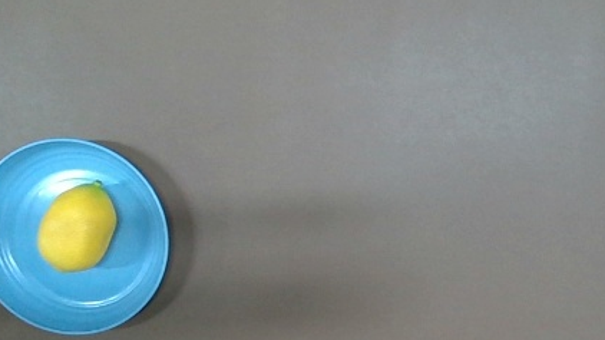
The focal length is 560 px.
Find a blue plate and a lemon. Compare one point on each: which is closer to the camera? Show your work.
Blue plate: pixel (15, 284), depth ≈ 55.9 cm
Lemon: pixel (76, 227), depth ≈ 50.6 cm
Compare the depths: 50.6 < 55.9
Answer: lemon
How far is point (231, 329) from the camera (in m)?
0.582
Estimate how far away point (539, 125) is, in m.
0.555
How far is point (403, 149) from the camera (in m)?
0.558
